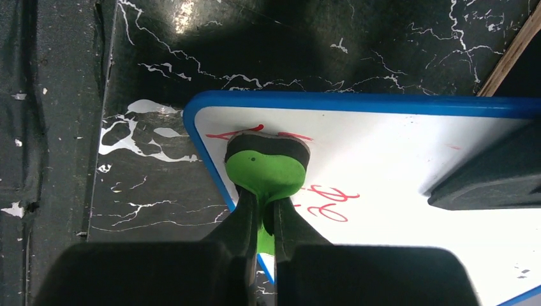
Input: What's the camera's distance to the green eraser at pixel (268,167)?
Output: Approx. 0.115 meters
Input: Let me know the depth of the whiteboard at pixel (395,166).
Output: Approx. 0.121 meters
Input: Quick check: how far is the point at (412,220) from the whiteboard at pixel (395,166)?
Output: Approx. 0.050 meters
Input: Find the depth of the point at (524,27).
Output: Approx. 0.260 meters
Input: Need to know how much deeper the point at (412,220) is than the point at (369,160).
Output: Approx. 0.030 meters
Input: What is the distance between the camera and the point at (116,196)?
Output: Approx. 0.180 meters
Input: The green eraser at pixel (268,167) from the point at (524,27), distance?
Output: Approx. 0.309 meters
